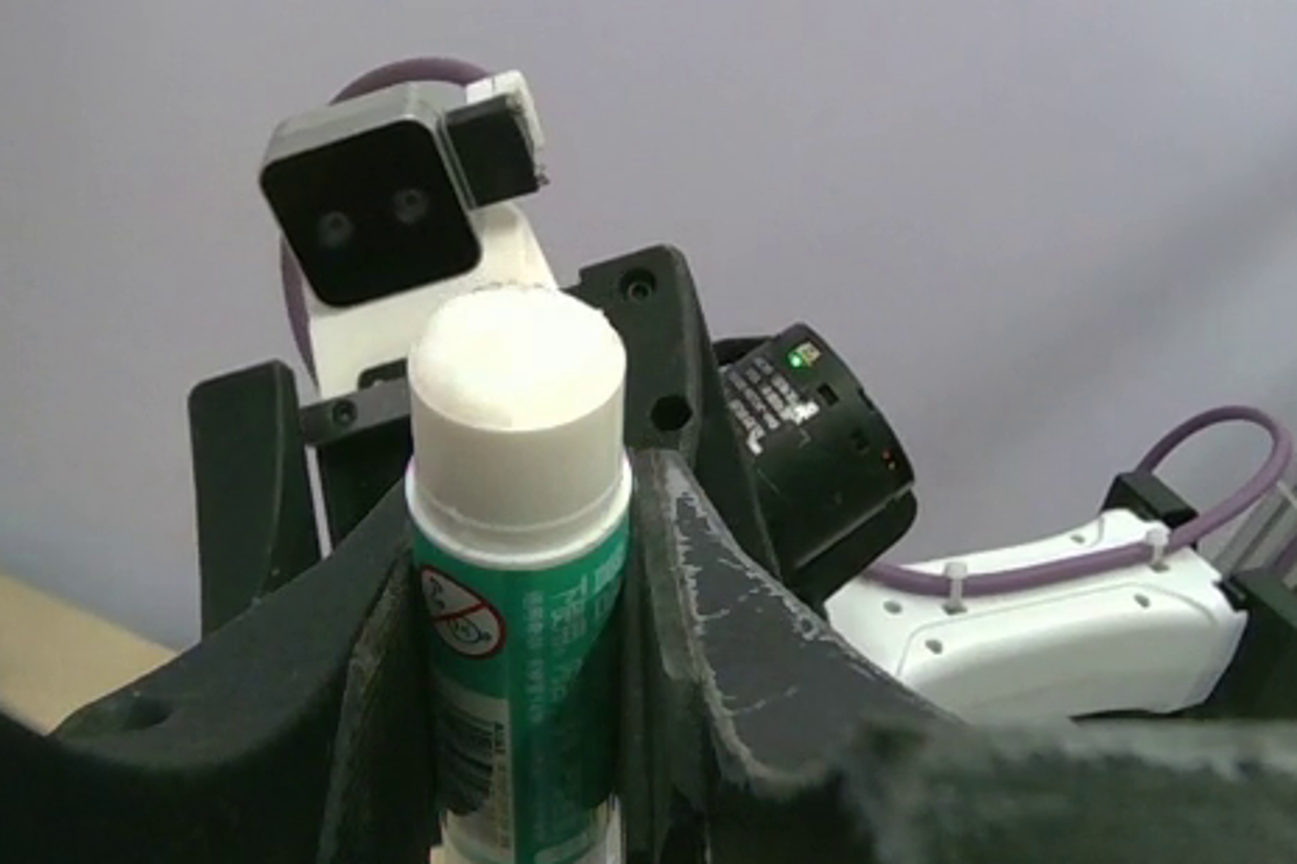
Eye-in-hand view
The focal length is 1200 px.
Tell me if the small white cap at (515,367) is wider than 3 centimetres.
No

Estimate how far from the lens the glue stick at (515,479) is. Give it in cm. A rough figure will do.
9

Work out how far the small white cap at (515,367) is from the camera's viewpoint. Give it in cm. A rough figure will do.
10

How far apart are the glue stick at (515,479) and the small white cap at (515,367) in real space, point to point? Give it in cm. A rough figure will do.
1

